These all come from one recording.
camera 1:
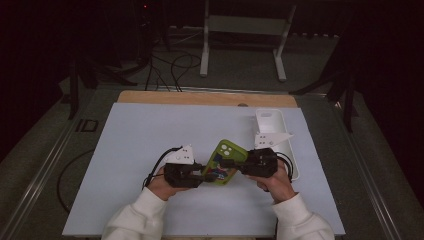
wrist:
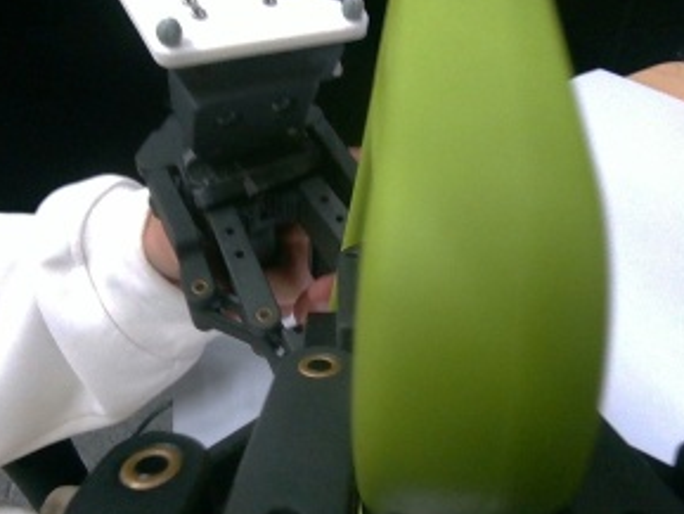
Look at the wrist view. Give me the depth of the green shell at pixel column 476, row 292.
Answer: 43 mm.
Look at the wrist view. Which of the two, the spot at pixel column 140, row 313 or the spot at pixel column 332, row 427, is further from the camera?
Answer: The spot at pixel column 140, row 313.
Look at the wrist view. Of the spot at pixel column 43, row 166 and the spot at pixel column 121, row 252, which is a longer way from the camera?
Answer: The spot at pixel column 43, row 166.
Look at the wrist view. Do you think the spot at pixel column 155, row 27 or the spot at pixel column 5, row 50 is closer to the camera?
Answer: The spot at pixel column 155, row 27.
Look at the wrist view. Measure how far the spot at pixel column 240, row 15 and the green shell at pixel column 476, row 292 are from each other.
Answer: 139 mm.
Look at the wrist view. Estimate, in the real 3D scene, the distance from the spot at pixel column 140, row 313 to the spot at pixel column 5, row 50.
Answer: 601 mm.
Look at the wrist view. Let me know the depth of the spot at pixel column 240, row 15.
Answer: 152 mm.
